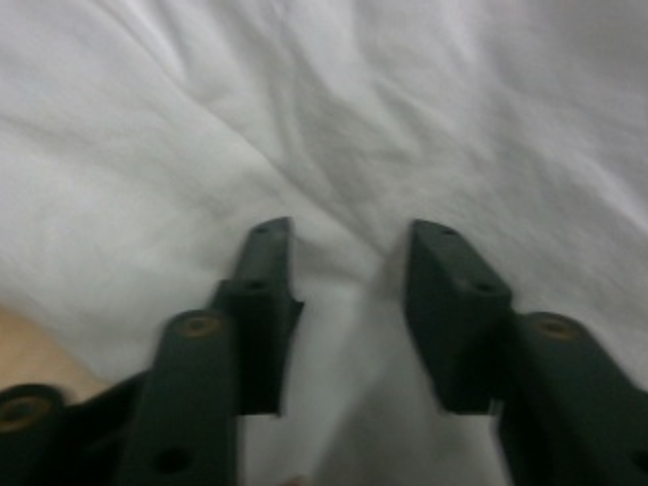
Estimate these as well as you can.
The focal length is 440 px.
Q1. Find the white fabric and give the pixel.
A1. (x=387, y=122)

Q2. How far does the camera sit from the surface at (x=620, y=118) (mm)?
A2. 144 mm

